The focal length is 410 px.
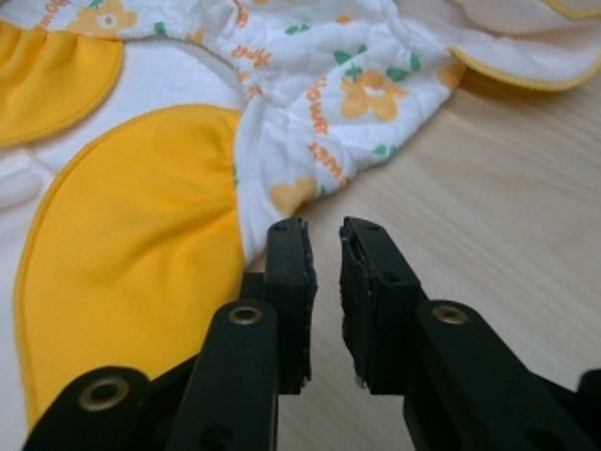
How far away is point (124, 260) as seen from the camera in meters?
0.134

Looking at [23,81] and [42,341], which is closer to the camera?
[42,341]

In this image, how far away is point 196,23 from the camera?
19.2cm

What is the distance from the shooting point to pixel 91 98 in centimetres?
17.3

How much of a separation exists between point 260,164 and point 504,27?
13.3 cm

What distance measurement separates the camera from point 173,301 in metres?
0.123

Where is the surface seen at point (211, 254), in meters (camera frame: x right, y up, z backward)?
(-0.028, -0.009, -0.126)

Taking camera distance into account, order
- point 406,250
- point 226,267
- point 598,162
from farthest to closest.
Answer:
1. point 598,162
2. point 406,250
3. point 226,267

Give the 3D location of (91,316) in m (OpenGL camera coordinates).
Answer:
(-0.066, -0.029, -0.126)

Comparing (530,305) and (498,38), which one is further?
(498,38)

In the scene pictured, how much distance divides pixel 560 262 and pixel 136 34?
0.206 metres

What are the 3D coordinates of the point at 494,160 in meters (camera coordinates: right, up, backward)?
(0.079, 0.026, -0.168)

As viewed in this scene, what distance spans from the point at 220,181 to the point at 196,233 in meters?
0.022

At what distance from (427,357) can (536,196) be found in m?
0.125

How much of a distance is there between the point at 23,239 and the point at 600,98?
24.7 cm

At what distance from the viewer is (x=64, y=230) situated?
0.456 ft

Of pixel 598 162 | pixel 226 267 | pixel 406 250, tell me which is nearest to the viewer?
pixel 226 267

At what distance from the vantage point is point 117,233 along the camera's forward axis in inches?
5.40

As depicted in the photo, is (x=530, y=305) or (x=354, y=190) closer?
(x=530, y=305)

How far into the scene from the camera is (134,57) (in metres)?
0.190

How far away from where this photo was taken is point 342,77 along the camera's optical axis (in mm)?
174

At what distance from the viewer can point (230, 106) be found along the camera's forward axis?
17.5 cm

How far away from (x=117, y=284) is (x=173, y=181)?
42mm
